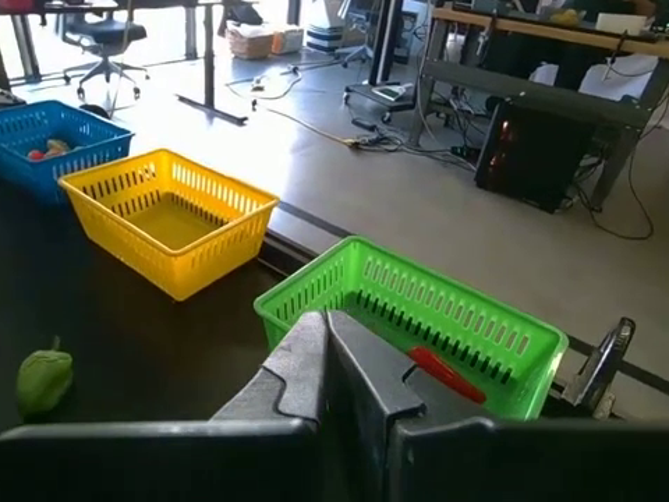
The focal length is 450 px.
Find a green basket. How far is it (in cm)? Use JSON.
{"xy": [417, 307], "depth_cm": 31.3}
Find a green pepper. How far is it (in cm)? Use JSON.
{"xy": [46, 368], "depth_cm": 25.5}
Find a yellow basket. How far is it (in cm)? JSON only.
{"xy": [176, 218], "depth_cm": 42.9}
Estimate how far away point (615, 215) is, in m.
2.480
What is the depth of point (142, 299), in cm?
34.4
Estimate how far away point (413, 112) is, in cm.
339.7
